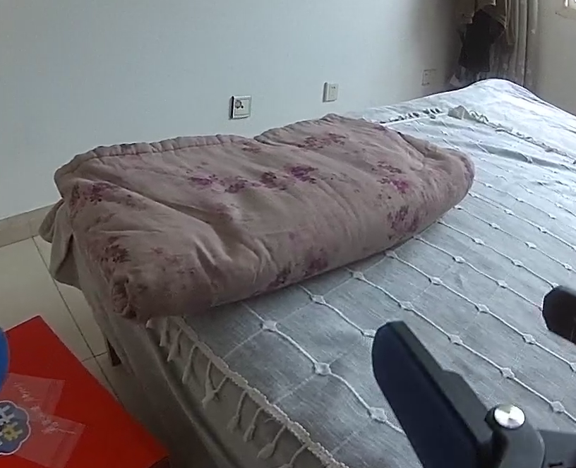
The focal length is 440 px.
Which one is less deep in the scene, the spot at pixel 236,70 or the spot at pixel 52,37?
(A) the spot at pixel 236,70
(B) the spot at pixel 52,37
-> B
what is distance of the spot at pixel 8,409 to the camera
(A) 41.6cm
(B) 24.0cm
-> A
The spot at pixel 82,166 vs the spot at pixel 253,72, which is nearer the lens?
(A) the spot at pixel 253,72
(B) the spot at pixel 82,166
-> B
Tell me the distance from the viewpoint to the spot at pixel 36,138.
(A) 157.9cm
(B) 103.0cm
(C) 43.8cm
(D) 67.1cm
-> B
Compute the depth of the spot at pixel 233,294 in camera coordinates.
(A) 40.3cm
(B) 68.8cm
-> A
